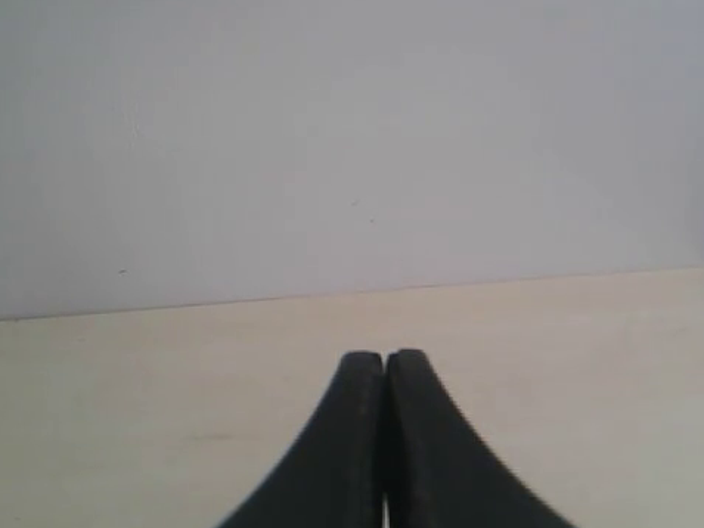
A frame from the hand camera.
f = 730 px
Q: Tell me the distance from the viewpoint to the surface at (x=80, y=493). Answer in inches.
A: about 20.7 in
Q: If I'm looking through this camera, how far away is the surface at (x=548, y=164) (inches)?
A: about 24.4 in
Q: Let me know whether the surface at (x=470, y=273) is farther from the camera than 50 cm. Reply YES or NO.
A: YES
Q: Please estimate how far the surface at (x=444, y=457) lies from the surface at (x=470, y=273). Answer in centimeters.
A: about 61.6 cm
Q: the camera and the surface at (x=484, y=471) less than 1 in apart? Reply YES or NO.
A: NO
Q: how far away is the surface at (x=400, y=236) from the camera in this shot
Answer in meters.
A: about 0.654 m
